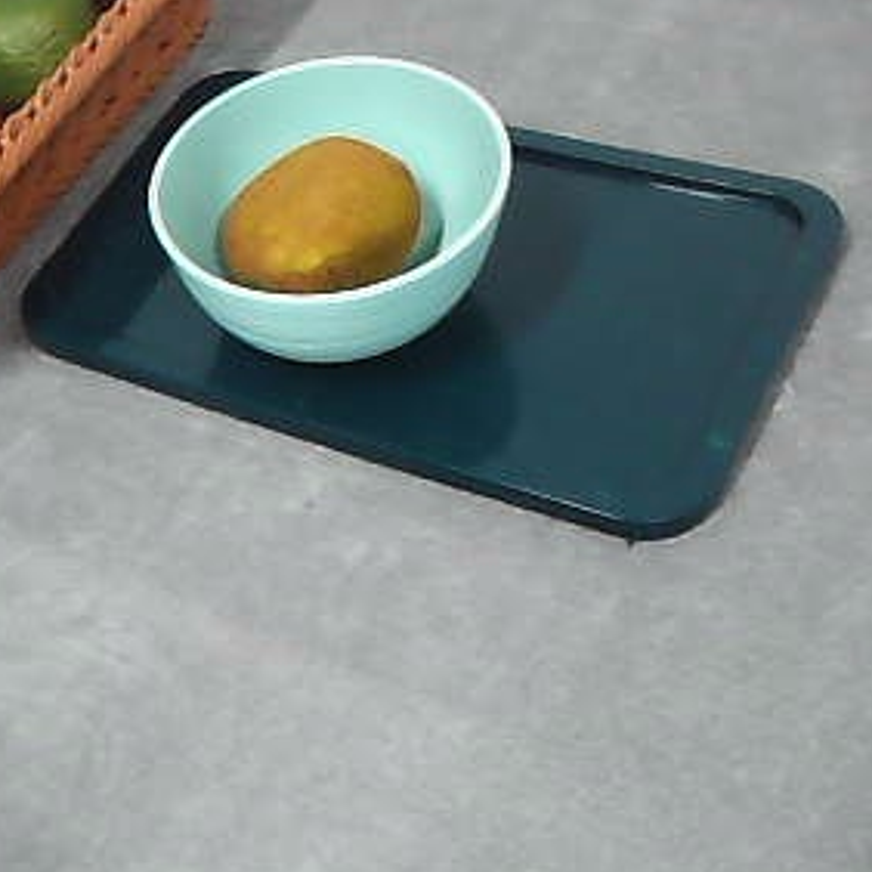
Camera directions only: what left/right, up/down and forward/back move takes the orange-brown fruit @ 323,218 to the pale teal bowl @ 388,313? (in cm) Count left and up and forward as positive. -2.0, -3.6, -1.8
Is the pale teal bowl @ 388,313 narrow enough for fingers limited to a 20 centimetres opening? Yes
